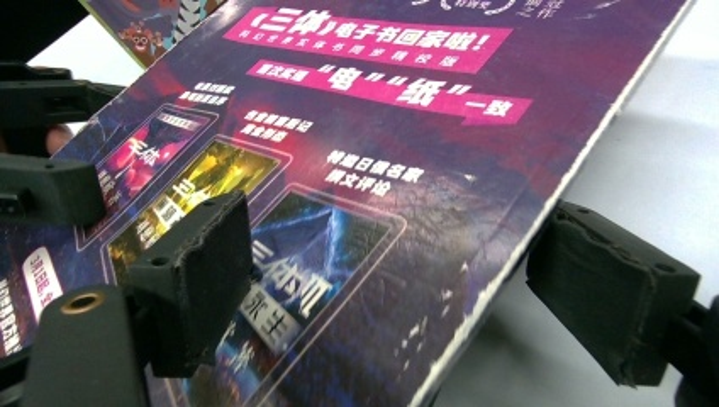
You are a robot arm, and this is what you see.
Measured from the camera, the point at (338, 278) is 8.5 centimetres away.
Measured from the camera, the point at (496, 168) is 8.7 centimetres away.
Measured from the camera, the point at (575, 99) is 9.1 centimetres away.
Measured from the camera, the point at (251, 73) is 17.4 centimetres away.
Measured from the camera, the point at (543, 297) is 8.7 centimetres away.
